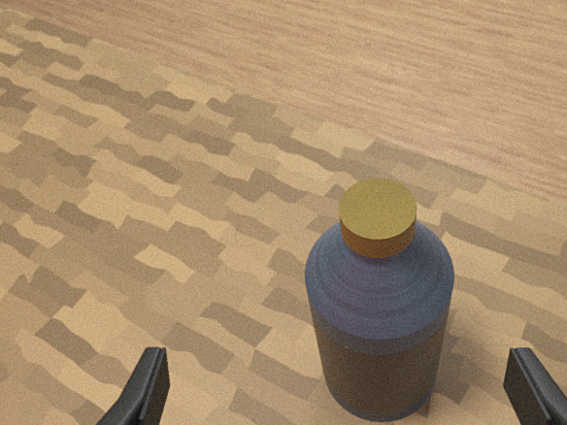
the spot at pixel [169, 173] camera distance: 47.0 centimetres.
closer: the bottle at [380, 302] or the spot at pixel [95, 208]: The bottle at [380, 302].
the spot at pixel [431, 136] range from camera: 142.9 centimetres.
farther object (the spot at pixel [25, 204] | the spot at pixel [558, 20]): The spot at pixel [558, 20].
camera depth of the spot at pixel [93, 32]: 188.3 centimetres.
